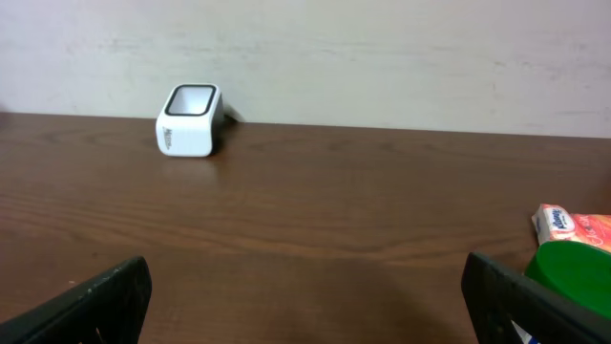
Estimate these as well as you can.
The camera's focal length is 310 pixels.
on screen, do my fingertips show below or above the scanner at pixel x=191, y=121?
below
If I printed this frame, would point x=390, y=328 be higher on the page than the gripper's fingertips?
no
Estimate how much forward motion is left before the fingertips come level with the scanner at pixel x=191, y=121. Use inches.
15.1
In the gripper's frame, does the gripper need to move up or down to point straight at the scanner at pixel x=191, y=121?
down
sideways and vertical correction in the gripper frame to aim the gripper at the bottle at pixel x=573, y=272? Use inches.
right: 7.1, down: 3.0
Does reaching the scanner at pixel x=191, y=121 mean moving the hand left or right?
left
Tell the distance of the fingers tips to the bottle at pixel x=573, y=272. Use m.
0.215
